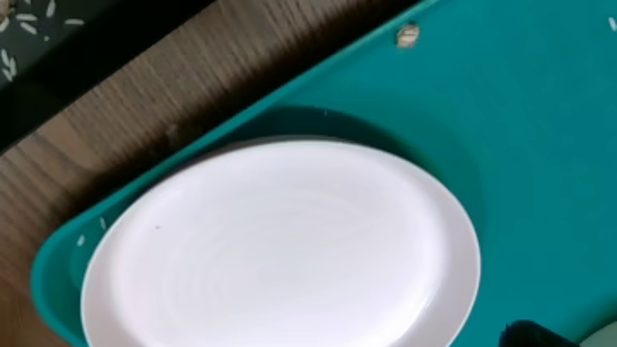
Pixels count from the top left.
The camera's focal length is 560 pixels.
measured depth of pixel (118, 142)	22.6 centimetres
pixel (498, 194) depth	28.1 centimetres
range pixel (566, 274) to pixel (303, 176)	17.0 centimetres
less depth (pixel (163, 86) vs pixel (537, 291))	pixel (163, 86)
lens-to-pixel (303, 176) distance	24.6 centimetres
distance pixel (163, 86) to pixel (464, 139)	13.5 centimetres
real distance pixel (498, 194) to pixel (118, 142)	18.0 centimetres
depth to pixel (464, 139)	25.8 centimetres
